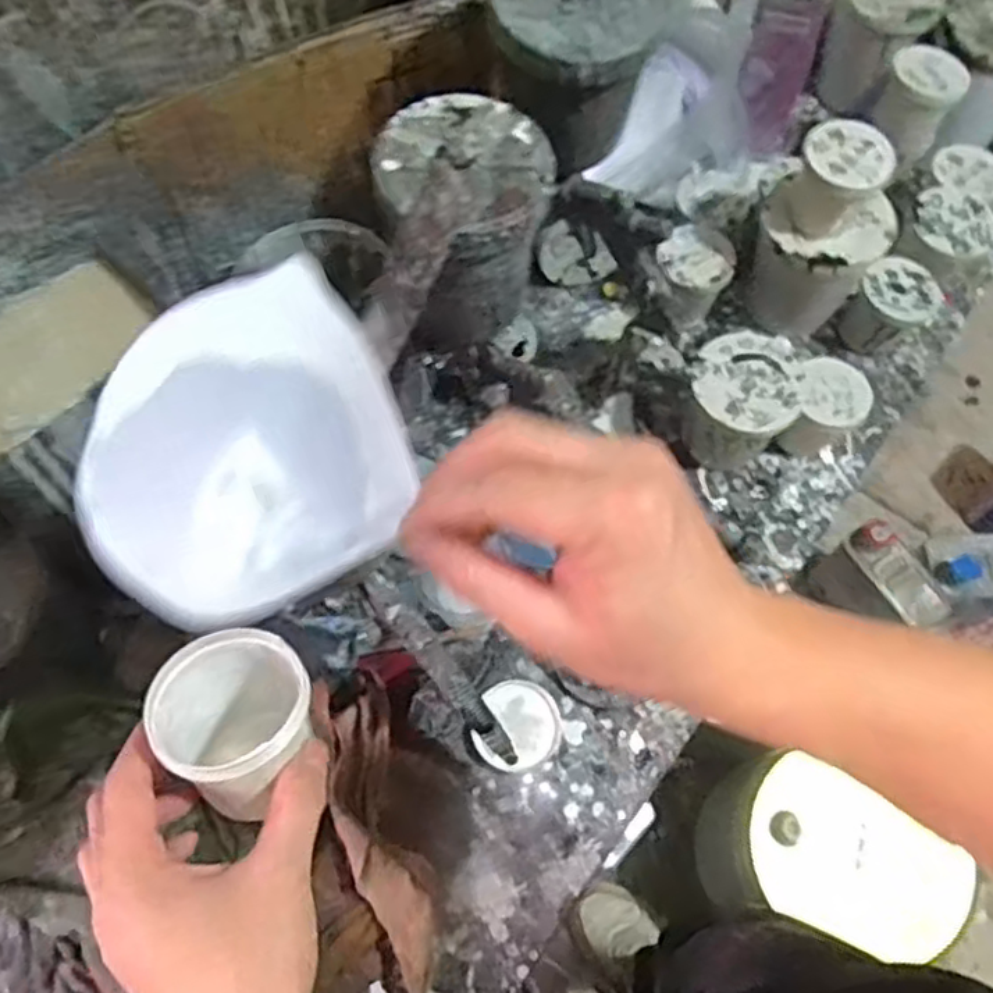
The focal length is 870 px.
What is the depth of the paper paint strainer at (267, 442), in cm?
32.2
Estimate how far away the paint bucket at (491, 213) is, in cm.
50.2
